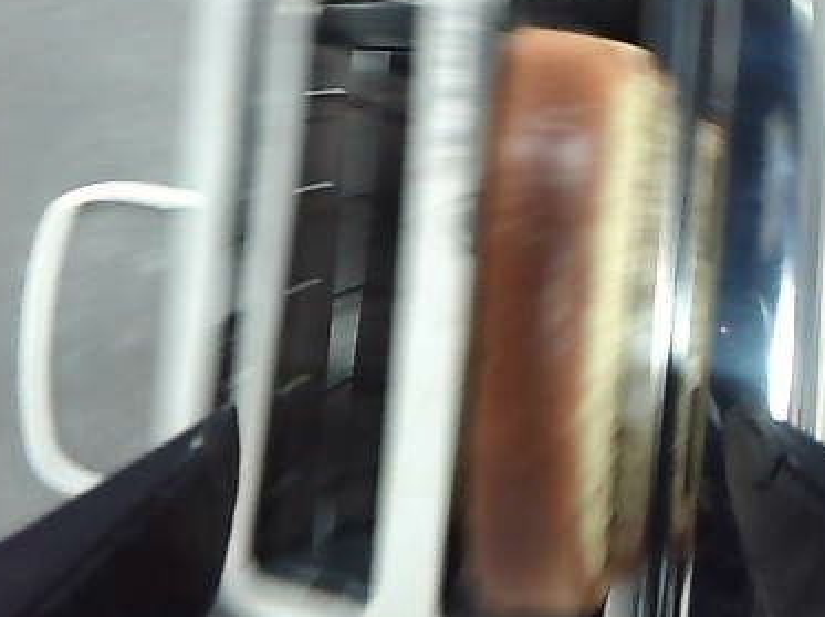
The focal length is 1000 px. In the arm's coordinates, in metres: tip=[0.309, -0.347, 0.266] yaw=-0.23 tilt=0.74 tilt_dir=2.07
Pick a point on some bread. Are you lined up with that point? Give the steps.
Bread: at (558, 343)
Spot straight below the gripper: (484, 436)
Offset right in the image ≈ -0.009 m (as if seen from straight overhead; perspective puts the point's pixel right of the landing spot)
Offset up in the image ≈ 0.014 m
Image right, in the arm's axes = (cos(yaw), sin(yaw)) = (cos(-0.23), sin(-0.23)) = (0.974, -0.228)
Image up, in the arm's axes = (-sin(yaw), cos(yaw)) = (0.228, 0.974)
Move = offset right × image right + offset up × image up = -0.009 × (0.974, -0.228) + 0.014 × (0.228, 0.974) = (-0.006, 0.016) m
New position = tip + move = (0.309, -0.347) + (-0.006, 0.016) = (0.303, -0.331) m
Length of the move = √((-0.006)² + 0.016²) = 0.017 m
Lined up (within 0.02 m)? 0.017 < 0.02, so yes
